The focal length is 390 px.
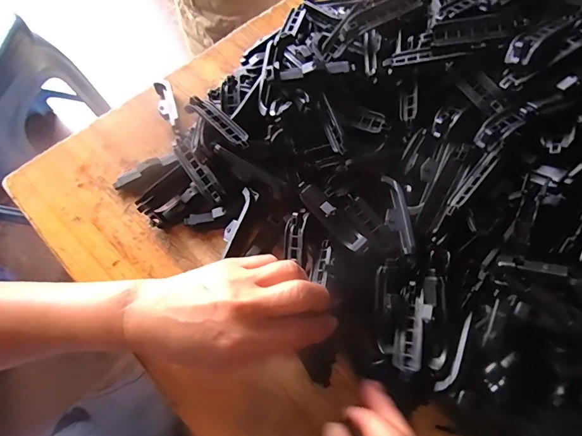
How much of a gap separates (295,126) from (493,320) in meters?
0.22

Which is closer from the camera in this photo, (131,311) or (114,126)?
(131,311)

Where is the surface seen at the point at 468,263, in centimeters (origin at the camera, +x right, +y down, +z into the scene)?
(13.5, 3.4, 28.7)

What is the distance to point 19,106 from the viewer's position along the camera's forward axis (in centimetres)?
83.1

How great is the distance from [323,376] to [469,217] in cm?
16.3

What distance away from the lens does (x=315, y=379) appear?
29.6cm

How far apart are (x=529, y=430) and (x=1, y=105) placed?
981 millimetres

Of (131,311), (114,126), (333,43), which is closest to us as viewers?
(131,311)

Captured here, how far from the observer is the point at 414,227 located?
0.29 m

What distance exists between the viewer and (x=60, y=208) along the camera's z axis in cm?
35.0

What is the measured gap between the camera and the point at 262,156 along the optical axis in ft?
1.14

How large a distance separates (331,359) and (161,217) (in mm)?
184

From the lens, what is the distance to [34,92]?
84.4 centimetres

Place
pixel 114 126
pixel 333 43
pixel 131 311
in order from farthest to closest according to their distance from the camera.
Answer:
1. pixel 114 126
2. pixel 333 43
3. pixel 131 311

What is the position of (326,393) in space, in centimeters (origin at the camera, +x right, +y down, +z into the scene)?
(2.7, 13.3, 29.1)

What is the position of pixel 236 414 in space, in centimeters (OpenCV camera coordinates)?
(-4.0, 14.6, 28.9)

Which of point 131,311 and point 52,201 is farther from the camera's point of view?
point 52,201

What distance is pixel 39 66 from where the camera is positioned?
0.84 metres

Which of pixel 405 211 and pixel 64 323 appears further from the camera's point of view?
pixel 405 211

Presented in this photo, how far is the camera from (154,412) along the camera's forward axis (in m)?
0.42

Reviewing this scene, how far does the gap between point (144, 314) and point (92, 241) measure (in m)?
0.12

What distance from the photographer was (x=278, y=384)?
29.6 centimetres

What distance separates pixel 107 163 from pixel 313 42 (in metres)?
0.22
